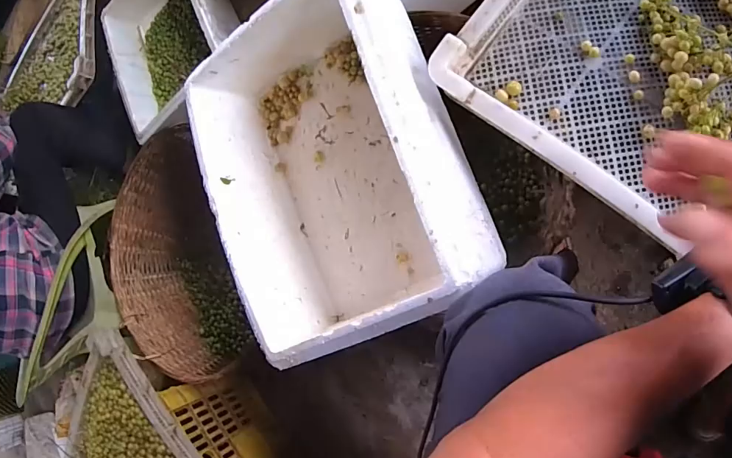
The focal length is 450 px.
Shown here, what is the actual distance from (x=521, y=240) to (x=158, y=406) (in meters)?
0.748

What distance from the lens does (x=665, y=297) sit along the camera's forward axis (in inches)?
10.95

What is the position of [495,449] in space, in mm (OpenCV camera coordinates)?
(73, 136, 246)

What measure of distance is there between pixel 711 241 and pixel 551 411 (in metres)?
0.149

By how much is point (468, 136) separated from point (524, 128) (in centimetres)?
33.4

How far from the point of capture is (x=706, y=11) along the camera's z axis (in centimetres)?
41.8

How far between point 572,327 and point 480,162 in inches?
20.46

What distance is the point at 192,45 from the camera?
1.028 meters

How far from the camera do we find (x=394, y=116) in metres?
0.454

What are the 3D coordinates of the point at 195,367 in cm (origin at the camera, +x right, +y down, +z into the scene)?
(-38.7, 28.1, 90.1)

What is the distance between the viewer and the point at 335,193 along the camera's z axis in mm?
685

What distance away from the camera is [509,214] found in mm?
752

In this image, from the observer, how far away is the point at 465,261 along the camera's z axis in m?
0.442

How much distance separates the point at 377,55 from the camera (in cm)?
46.3

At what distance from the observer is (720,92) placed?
0.408 metres

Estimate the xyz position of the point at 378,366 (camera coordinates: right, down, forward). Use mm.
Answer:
(17, 283, 915)
